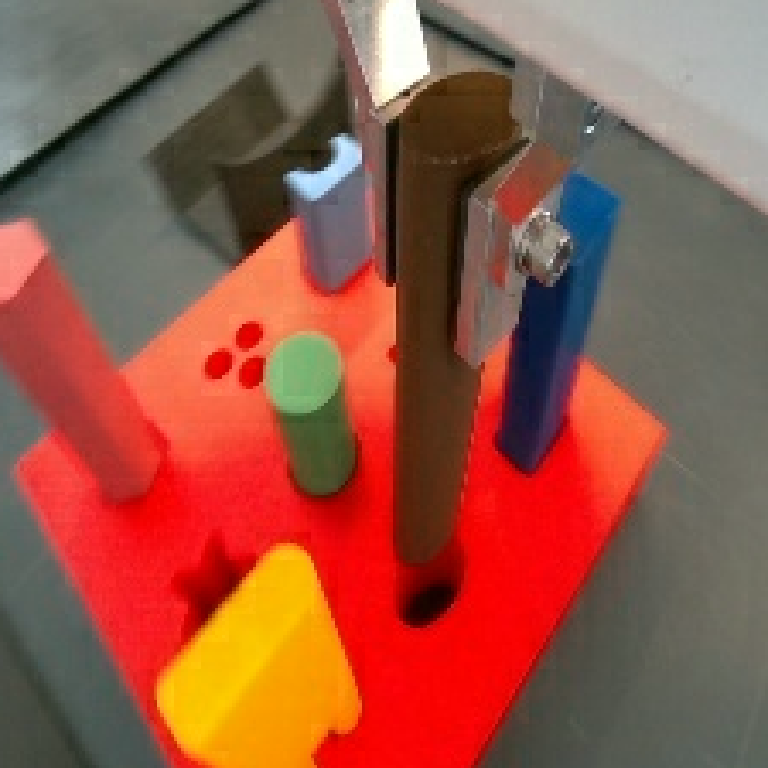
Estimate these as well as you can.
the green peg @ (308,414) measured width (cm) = 2.9
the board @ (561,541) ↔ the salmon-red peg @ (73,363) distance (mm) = 206
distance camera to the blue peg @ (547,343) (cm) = 19.8
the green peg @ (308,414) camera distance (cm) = 21.1
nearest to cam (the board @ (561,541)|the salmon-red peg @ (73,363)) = salmon-red peg
